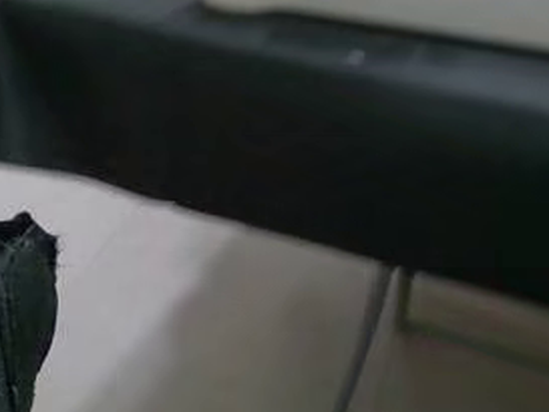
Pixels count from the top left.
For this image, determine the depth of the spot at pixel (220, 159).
The depth is 47 centimetres.

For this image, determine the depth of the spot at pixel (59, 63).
The depth is 50 centimetres.

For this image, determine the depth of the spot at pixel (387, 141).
The depth is 43 centimetres.

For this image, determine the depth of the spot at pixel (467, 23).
The depth is 47 centimetres.

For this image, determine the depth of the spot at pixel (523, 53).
The depth is 47 centimetres.

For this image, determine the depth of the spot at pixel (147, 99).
The depth is 48 centimetres.

